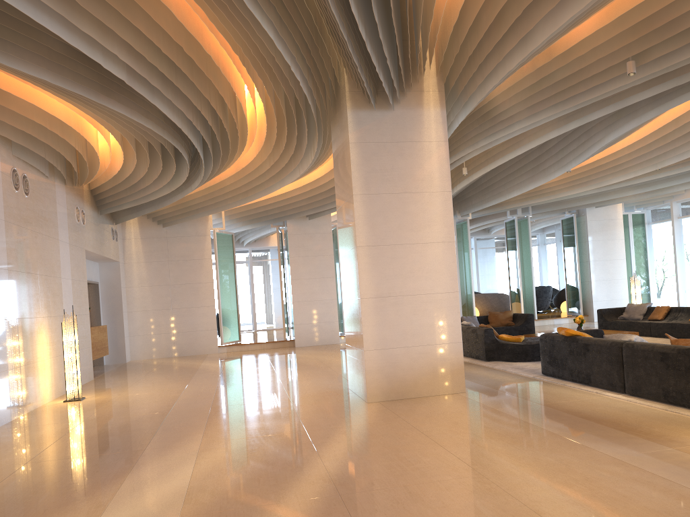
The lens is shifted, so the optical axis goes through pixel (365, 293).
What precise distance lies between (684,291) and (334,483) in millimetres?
17306

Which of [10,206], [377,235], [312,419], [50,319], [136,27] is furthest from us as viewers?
[50,319]

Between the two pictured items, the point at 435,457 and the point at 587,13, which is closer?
the point at 435,457

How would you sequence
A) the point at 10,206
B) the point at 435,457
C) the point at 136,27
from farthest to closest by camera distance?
the point at 10,206, the point at 136,27, the point at 435,457

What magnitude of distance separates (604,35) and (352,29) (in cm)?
289

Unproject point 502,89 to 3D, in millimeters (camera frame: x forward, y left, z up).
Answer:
(8086, -1849, 2760)

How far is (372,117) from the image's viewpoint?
7221mm

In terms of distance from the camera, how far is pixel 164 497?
161 inches

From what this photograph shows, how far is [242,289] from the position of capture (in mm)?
23784

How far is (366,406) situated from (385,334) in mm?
892

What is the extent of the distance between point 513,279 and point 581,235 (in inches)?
99.6

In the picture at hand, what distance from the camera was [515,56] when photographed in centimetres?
602

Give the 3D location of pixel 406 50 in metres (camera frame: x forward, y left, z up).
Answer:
(7.33, -0.50, 2.97)

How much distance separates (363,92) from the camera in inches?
279

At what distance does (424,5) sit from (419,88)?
103cm

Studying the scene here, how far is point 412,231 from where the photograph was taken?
7.30 meters

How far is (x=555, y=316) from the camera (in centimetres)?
1917

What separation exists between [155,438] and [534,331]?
33.7 feet

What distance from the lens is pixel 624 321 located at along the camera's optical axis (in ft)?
43.4

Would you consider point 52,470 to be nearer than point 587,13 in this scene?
Yes

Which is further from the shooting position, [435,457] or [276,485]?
[435,457]

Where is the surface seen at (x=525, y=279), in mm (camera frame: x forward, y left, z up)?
(18790, -5017, 417)

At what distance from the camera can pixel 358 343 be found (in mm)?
7422
